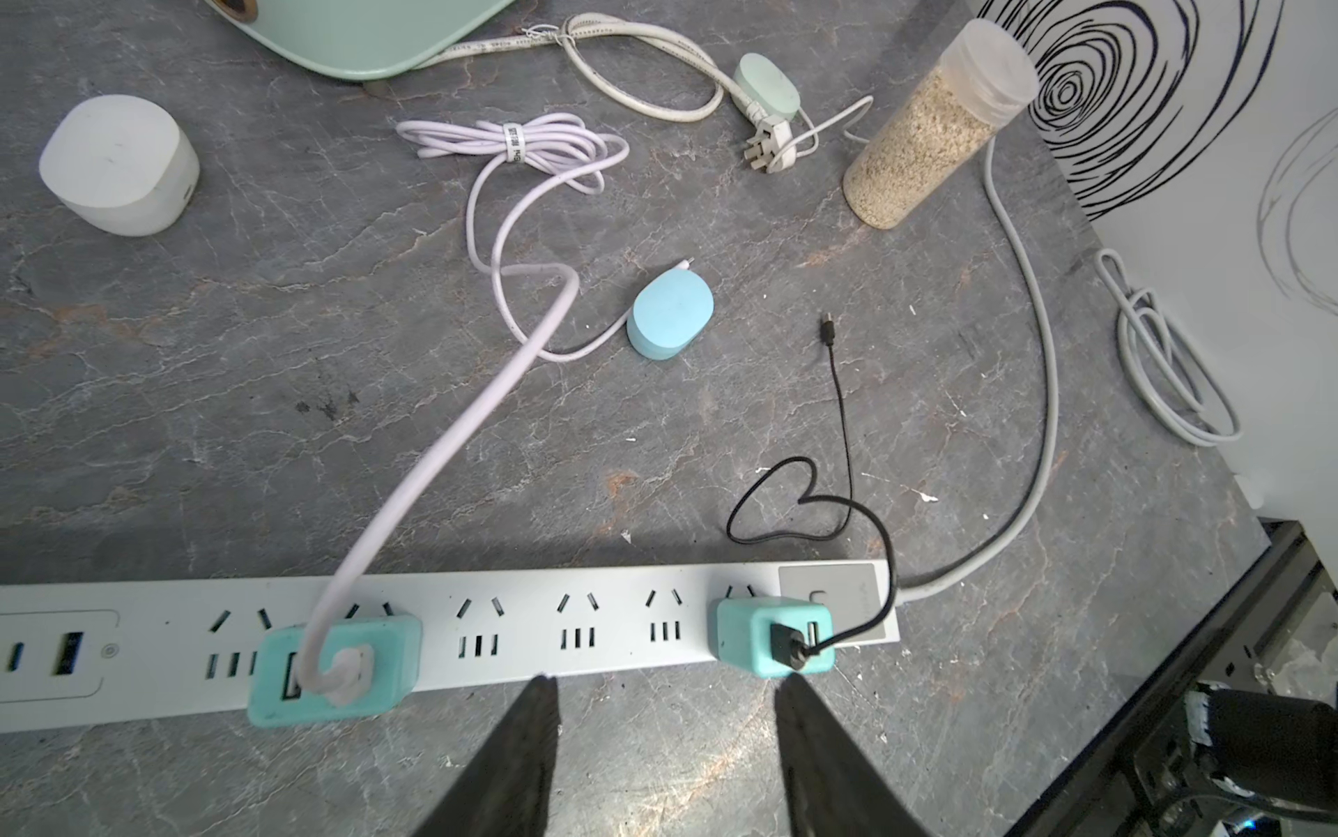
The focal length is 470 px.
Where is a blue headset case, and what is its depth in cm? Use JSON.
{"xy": [669, 317], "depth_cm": 28.5}
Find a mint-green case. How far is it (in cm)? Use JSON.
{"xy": [766, 87], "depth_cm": 37.6}
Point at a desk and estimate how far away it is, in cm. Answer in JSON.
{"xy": [290, 436], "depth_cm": 22.4}
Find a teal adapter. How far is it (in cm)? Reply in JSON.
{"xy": [396, 662], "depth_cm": 15.7}
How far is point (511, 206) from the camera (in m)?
0.30
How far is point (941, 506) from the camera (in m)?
0.35
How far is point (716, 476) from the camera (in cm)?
29.3
